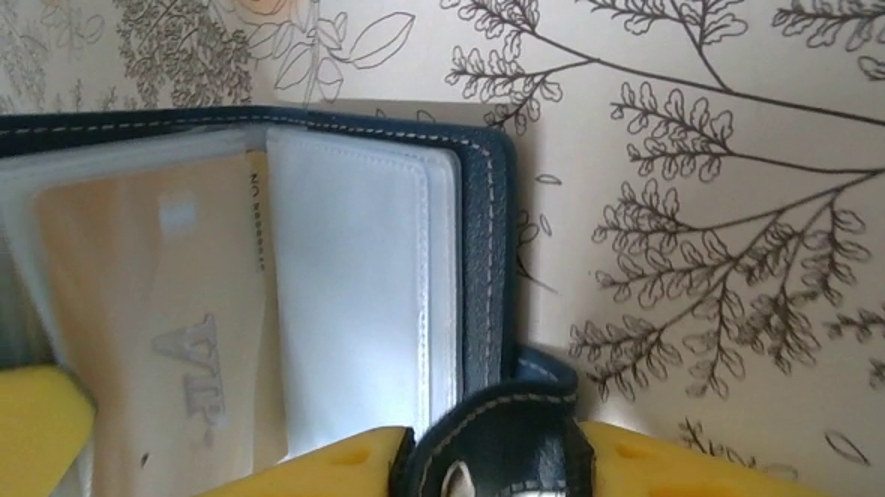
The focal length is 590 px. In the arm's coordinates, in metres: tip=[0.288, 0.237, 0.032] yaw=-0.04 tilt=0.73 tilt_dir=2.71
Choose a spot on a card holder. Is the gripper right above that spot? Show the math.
Card holder: pixel (428, 189)
Going straight down, the gripper lands at: (491, 451)
Offset right in the image: about -0.024 m
Offset up in the image: about 0.039 m
Image right, in the arm's axes = (cos(yaw), sin(yaw)) = (cos(-0.04), sin(-0.04)) = (0.999, -0.040)
Image up, in the arm's axes = (-sin(yaw), cos(yaw)) = (0.040, 0.999)
Move = offset right * image right + offset up * image up = -0.024 * (0.999, -0.040) + 0.039 * (0.040, 0.999) = (-0.022, 0.040) m
New position = tip + move = (0.288, 0.237) + (-0.022, 0.040) = (0.266, 0.277) m
Distance to move = sqrt((-0.022)^2 + 0.040^2) = 0.046 m
Lined up (within 0.02 m)? 0.046 >= 0.02, so no
